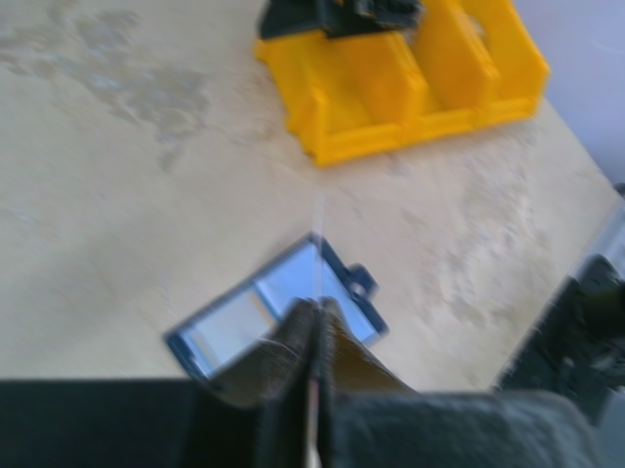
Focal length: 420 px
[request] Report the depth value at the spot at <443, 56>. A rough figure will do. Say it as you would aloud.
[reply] twenty inches
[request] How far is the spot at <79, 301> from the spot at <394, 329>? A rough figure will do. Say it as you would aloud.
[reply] eleven inches
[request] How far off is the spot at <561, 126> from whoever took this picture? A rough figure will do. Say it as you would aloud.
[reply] twenty-five inches
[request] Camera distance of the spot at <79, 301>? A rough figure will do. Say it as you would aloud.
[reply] thirteen inches
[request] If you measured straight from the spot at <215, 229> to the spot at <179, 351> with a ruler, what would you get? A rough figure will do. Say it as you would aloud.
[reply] four inches
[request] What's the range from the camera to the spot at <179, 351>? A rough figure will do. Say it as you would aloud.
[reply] thirteen inches
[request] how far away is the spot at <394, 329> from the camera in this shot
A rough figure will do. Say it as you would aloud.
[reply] sixteen inches
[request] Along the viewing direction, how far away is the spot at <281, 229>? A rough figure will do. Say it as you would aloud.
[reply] sixteen inches
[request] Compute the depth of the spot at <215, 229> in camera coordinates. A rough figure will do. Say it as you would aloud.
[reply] fifteen inches
